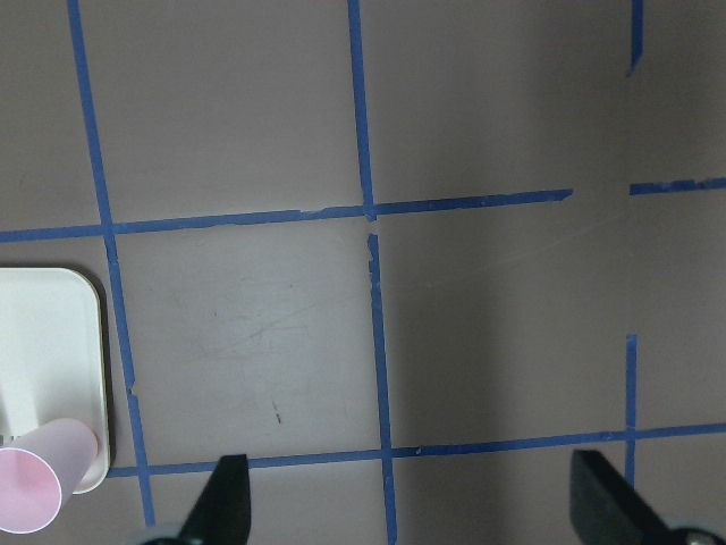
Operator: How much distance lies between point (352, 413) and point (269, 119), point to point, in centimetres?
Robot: A string stretched from point (352, 413) to point (269, 119) would measure 29 centimetres.
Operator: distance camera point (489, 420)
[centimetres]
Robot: From where the picture was taken, point (489, 420) is about 52 centimetres away.
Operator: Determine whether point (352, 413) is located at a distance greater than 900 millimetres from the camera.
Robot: No.
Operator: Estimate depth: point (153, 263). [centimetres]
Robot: Point (153, 263) has a depth from the camera of 49 centimetres.
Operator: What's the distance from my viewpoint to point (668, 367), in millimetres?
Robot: In camera coordinates, point (668, 367) has a depth of 509 millimetres.
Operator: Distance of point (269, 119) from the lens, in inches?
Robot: Looking through the camera, point (269, 119) is about 18 inches away.
